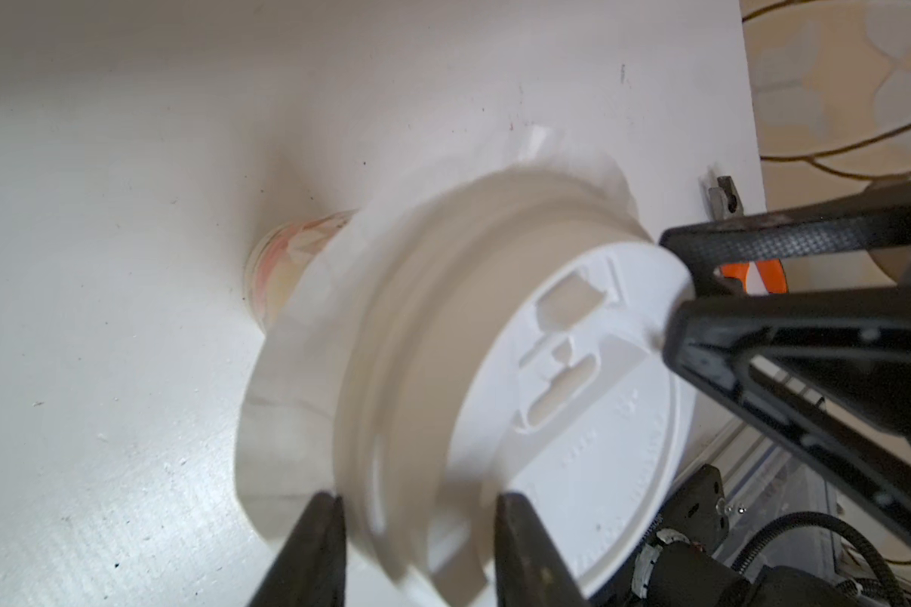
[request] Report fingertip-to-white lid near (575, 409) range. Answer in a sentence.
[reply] The Euclidean distance from the gripper fingertips to the white lid near (575, 409) is 3.8cm.
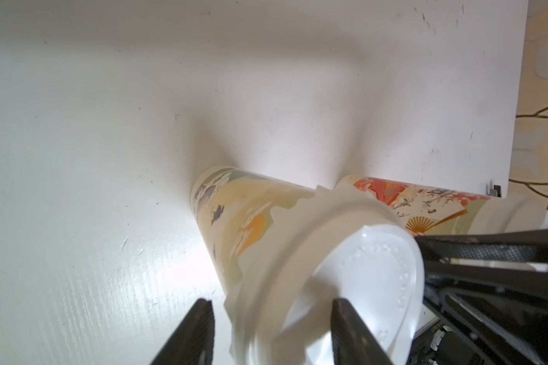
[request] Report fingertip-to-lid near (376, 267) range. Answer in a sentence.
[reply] The Euclidean distance from the gripper fingertips to the lid near (376, 267) is 4.8cm.
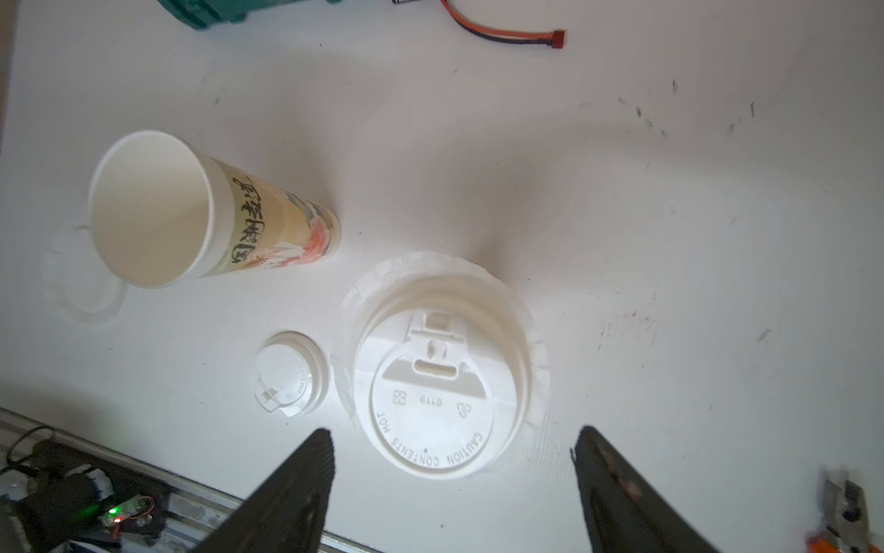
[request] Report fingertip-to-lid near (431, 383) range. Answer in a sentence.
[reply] The Euclidean distance from the gripper fingertips to the lid near (431, 383) is 5.9cm.
